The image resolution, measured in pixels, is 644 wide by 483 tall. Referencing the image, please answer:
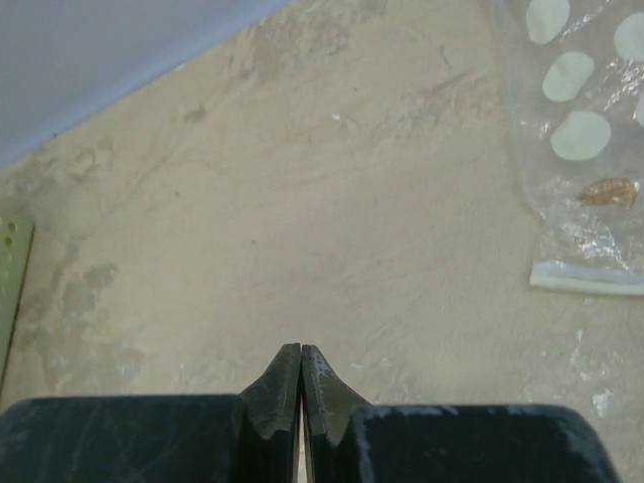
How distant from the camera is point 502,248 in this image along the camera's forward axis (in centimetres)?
26.2

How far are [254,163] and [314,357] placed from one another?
0.814ft

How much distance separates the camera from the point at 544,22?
0.305 meters

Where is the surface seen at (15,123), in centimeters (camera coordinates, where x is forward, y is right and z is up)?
(44.6, -32.3, 12.5)

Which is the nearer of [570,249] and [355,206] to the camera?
[570,249]

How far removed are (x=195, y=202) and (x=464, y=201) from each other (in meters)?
0.207

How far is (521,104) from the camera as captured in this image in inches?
11.40

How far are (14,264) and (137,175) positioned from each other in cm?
13.8

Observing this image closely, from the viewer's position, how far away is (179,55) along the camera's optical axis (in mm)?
425

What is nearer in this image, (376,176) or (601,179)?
(601,179)

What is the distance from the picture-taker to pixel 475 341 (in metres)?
0.249

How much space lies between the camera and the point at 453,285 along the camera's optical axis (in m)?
0.264

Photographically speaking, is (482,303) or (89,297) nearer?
(482,303)

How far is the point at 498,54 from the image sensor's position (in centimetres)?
30.8

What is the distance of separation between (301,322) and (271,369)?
0.176 meters

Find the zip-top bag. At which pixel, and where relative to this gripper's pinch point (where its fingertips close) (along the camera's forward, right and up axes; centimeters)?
(623, 161), offset (11.1, 18.1, 8.4)

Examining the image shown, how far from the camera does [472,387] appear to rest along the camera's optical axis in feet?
0.791

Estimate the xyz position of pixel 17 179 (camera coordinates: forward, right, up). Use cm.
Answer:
(44.7, -32.2, 6.5)
